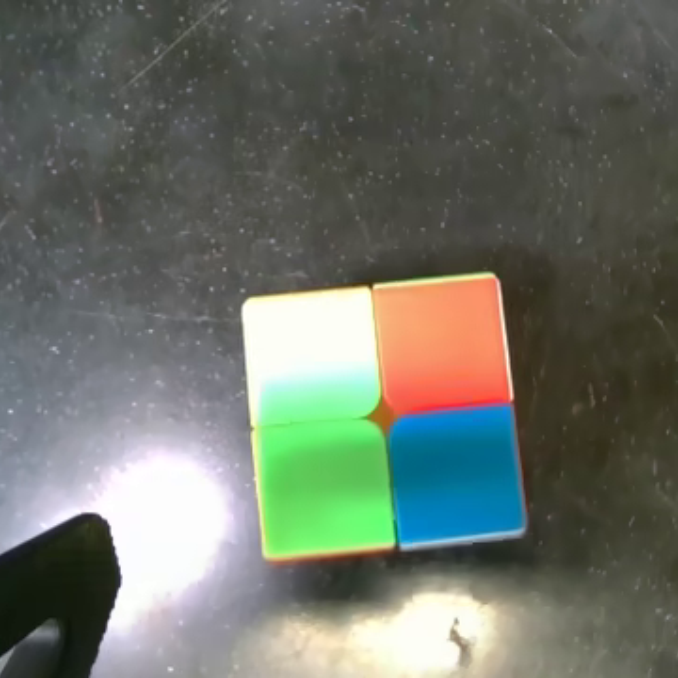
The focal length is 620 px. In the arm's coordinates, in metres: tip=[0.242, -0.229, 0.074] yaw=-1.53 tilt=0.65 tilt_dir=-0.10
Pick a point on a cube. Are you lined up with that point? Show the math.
Cube: pixel (383, 419)
Spot straight below the gripper: (411, 501)
Gap right in the picture ≈ -0.005 m
Gap up in the picture ≈ 0.015 m
Picture right, in the arm's axes = (cos(yaw), sin(yaw)) = (cos(-1.53), sin(-1.53)) = (0.041, -0.999)
Picture up, in the arm's axes = (-sin(yaw), cos(yaw)) = (0.999, 0.041)
Move = gap right · picture right + gap up · picture up = -0.005 · (0.041, -0.999) + 0.015 · (0.999, 0.041) = (0.015, 0.006) m
New position = tip + move = (0.242, -0.229) + (0.015, 0.006) = (0.257, -0.223) m
Distance to move = √(0.015² + 0.006²) = 0.016 m
Lined up (within 0.02 m)? 0.016 < 0.02, so yes
